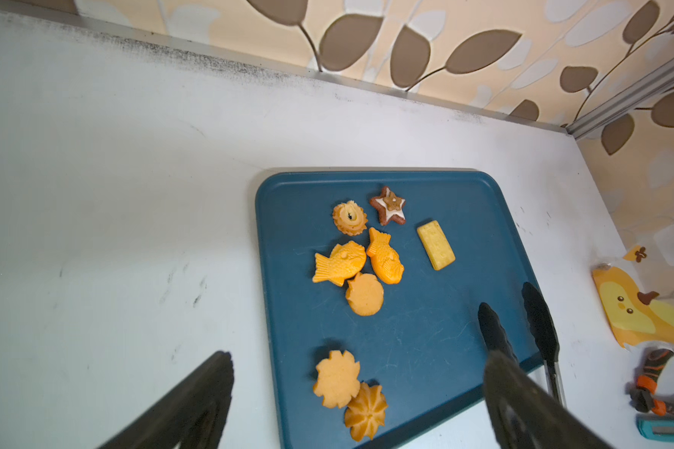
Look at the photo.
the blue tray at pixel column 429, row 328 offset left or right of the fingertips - 3 in right
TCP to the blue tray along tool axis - 6 in
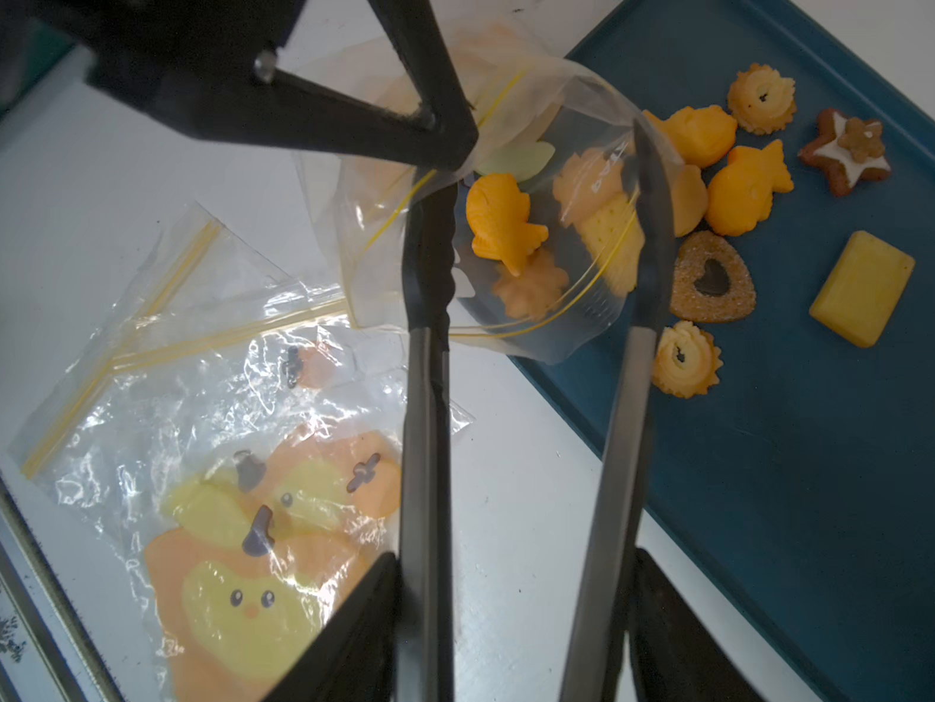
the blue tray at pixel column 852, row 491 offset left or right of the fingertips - 7 in right
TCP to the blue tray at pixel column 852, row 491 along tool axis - 4 in
